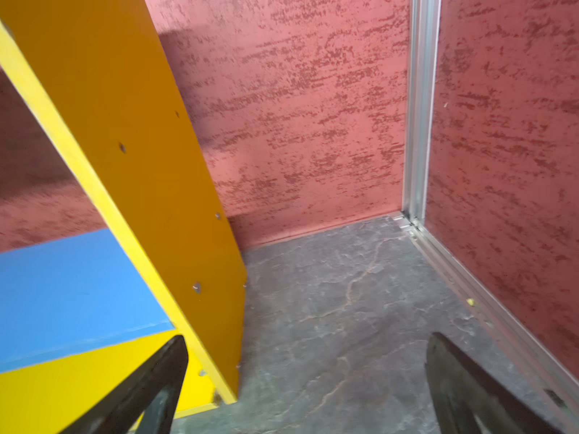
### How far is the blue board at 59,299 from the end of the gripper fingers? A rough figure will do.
Around 29cm

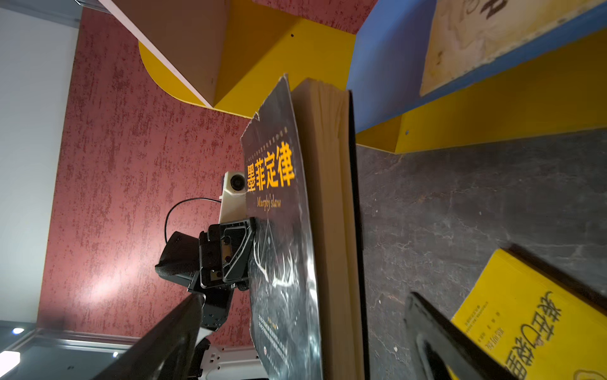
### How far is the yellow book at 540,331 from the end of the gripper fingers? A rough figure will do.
Around 24cm

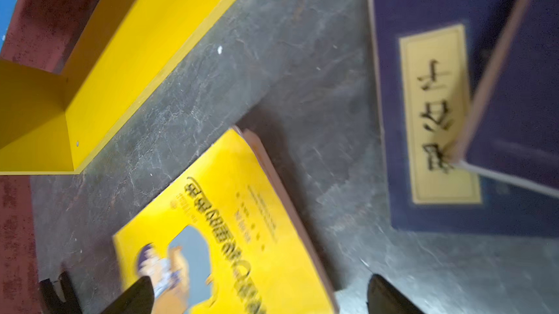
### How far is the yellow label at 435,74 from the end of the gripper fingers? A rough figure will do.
Around 14cm

